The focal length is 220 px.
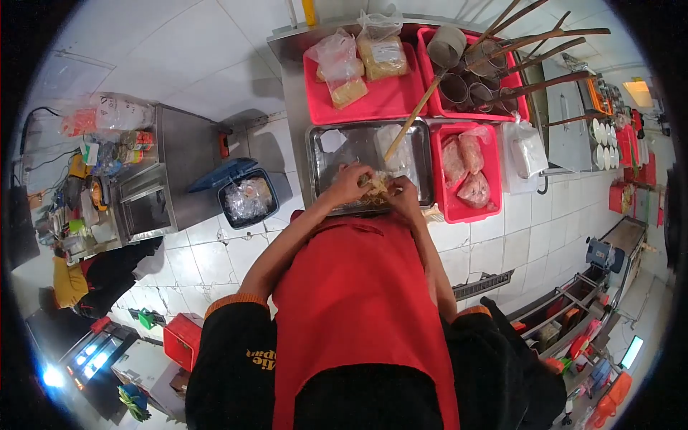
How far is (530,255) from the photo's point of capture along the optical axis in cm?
170.2

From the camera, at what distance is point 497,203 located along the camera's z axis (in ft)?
2.007

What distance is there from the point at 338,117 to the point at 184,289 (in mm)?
2164

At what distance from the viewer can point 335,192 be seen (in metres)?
0.542

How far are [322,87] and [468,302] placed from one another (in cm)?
211.1

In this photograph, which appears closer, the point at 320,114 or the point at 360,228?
the point at 360,228

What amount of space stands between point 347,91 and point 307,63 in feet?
0.535

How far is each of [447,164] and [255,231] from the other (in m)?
1.420

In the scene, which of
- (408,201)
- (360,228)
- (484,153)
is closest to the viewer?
(360,228)

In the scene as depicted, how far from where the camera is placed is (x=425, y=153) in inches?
25.43

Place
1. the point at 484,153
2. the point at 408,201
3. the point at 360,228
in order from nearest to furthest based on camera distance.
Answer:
the point at 360,228
the point at 408,201
the point at 484,153

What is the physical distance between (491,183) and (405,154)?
0.349m

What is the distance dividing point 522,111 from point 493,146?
20.3 cm

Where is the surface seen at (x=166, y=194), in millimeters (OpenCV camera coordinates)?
(-784, -107, 727)

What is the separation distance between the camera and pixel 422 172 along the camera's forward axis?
666 millimetres

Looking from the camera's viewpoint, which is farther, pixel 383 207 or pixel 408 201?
pixel 383 207

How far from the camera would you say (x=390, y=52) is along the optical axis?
0.521 meters

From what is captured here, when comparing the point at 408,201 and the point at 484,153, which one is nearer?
the point at 408,201

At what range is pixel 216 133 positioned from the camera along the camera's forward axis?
119.4 cm

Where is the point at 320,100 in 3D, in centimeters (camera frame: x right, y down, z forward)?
(-7.7, -36.8, 61.4)

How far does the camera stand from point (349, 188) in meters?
0.556

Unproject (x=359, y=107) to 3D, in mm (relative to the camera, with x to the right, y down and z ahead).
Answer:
(46, -357, 638)

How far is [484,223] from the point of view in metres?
1.591
